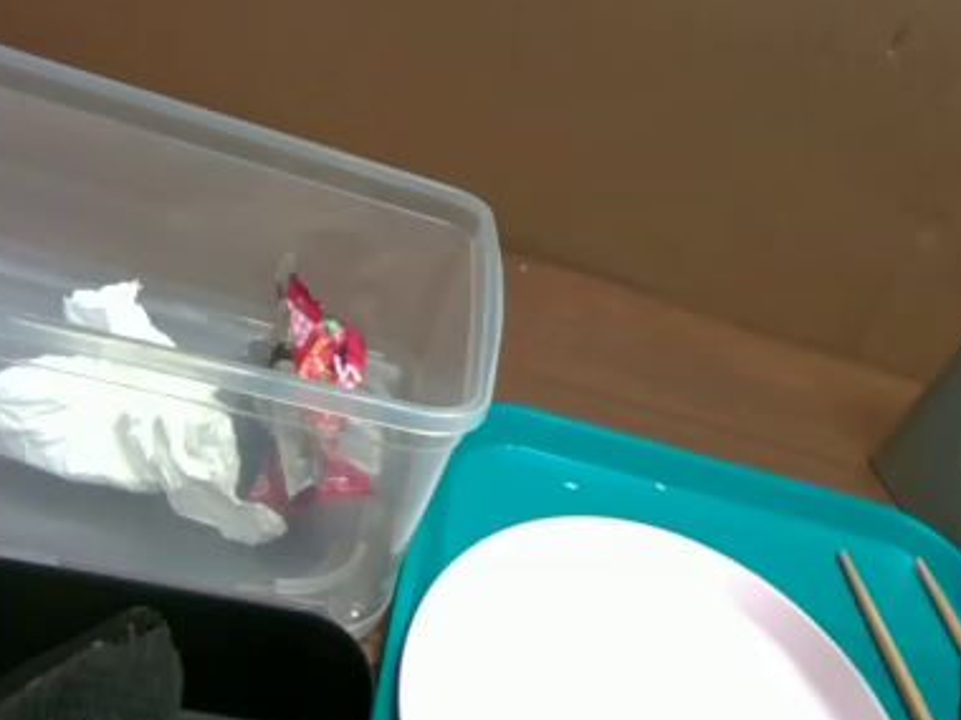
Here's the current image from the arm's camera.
The gripper's remaining advance to be level with the white tissue located at (102, 423) is 171 mm.
The straight-line distance between the gripper tips and the plate located at (625, 683) is 223 mm.
Aligning the TCP with the white tissue located at (102, 423) requires a shift to the left.
